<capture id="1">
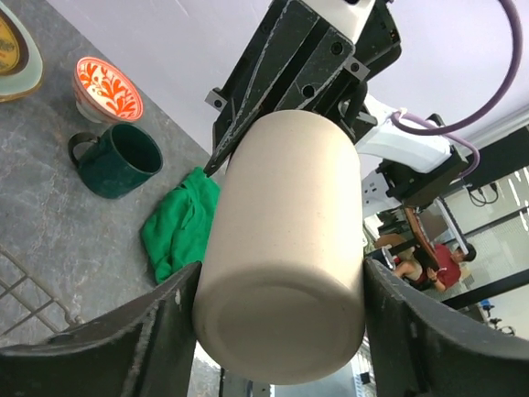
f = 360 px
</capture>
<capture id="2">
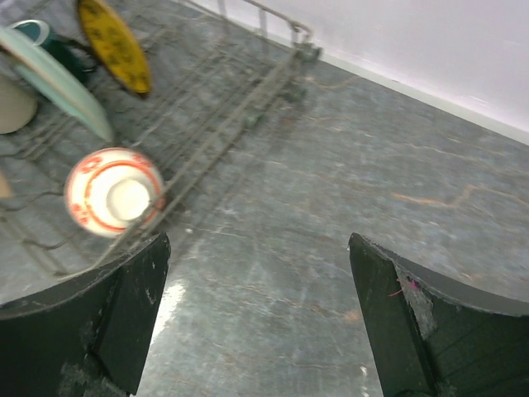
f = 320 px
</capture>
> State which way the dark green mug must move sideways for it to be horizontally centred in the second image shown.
right
